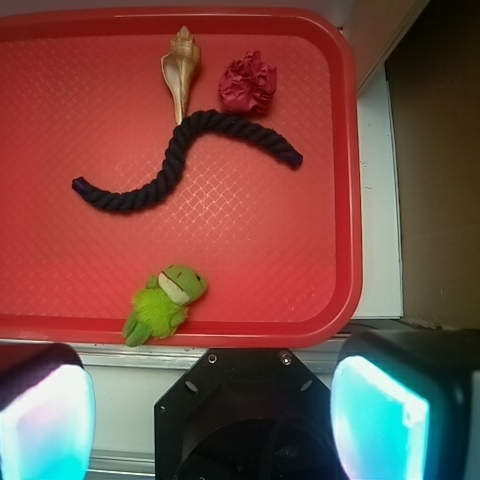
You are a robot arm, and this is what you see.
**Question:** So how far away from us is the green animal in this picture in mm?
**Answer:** 249

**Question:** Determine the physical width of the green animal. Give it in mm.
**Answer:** 41

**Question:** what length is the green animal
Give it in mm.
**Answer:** 75

